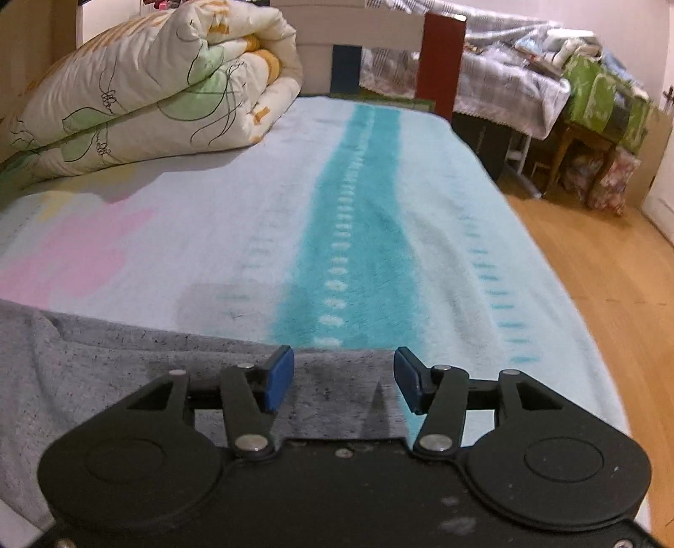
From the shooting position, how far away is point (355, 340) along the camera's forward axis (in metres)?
0.19

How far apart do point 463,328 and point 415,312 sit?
3.5 centimetres

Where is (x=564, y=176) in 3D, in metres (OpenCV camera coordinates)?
(1.068, -0.519, 1.187)

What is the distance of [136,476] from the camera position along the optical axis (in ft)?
0.13

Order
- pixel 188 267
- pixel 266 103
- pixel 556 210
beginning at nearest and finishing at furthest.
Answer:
pixel 188 267
pixel 266 103
pixel 556 210

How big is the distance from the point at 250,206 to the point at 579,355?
32.9cm

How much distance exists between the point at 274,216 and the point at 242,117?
20.4 centimetres

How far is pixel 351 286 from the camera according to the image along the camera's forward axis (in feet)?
0.75

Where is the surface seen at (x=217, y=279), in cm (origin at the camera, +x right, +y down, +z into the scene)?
(-9.8, -0.3, 22.9)

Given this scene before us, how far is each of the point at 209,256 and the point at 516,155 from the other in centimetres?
152.7

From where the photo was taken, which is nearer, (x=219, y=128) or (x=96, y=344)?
(x=96, y=344)

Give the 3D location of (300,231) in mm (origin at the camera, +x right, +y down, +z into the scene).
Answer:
(-40, -47, 277)

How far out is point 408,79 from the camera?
86.2 centimetres

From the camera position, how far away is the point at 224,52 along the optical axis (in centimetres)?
34.1

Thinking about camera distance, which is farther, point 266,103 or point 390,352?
point 266,103

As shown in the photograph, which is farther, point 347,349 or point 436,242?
point 436,242

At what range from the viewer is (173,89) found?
0.31 metres

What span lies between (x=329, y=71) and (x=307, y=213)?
0.63 m

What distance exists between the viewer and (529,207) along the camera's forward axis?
120.2 centimetres

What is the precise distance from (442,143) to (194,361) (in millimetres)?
510

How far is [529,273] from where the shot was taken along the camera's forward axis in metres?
0.25

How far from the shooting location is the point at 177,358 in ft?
0.53

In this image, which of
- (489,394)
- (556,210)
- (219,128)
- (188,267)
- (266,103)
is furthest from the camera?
(556,210)
